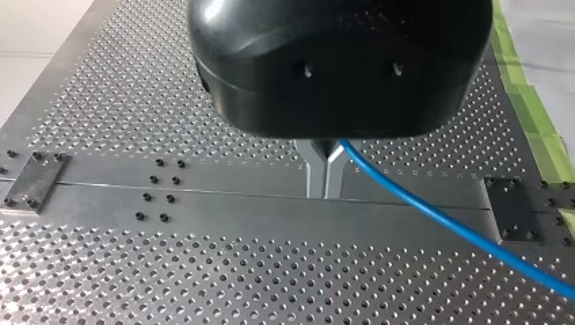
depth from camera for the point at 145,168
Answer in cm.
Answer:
57.3 centimeters
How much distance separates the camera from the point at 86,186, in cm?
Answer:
55.2 centimeters
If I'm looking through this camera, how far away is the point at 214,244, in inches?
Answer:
19.6 inches
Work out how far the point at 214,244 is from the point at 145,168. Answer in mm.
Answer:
162 millimeters
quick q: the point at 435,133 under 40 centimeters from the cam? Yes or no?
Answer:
no
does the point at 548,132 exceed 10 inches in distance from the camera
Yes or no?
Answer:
yes
